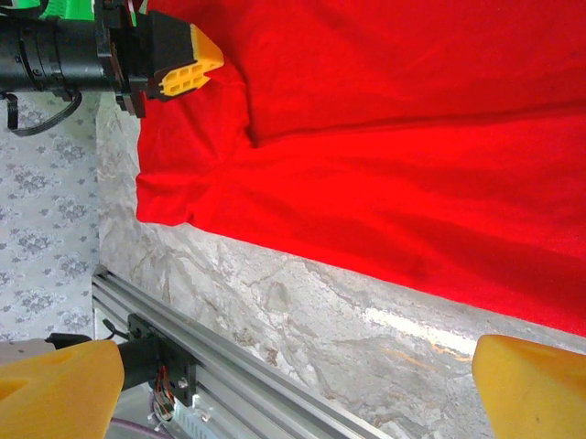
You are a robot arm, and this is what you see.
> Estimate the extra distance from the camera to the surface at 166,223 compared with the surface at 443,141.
about 23.7 cm
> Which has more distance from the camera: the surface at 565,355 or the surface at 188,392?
the surface at 188,392
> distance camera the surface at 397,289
about 24.9 cm
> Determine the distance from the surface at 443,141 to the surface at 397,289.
about 10.4 cm
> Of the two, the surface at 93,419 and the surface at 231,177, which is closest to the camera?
the surface at 93,419
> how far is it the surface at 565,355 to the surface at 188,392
about 47.2 cm
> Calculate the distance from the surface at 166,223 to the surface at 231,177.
about 14.3 cm
